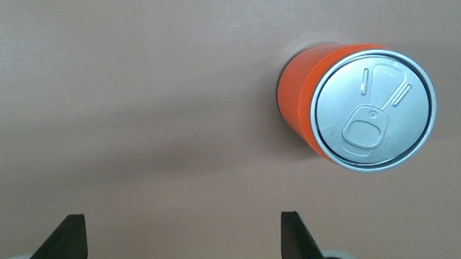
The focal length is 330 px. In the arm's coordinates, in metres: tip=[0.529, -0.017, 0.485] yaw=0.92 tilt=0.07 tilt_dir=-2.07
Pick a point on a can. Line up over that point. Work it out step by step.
Can: pixel (359, 109)
Where the gripper would land: (215, 95)
Error right in the image ≈ 0.197 m
Error up in the image ≈ 0.005 m, after correcting for the viewing angle (in raw pixels, the point is below the landing spot)
Image right, in the arm's axes = (cos(yaw), sin(yaw)) = (cos(0.92), sin(0.92)) = (0.606, 0.796)
Image up, in the arm's axes = (-sin(yaw), cos(yaw)) = (-0.796, 0.606)
Move = error right × image right + error up × image up = 0.197 × (0.606, 0.796) + 0.005 × (-0.796, 0.606) = (0.115, 0.160) m
New position = tip + move = (0.529, -0.017) + (0.115, 0.160) = (0.644, 0.143) m
Length of the move = √(0.115² + 0.160²) = 0.197 m
Already lined up (within 0.02 m)? 0.197 ≥ 0.02, so no
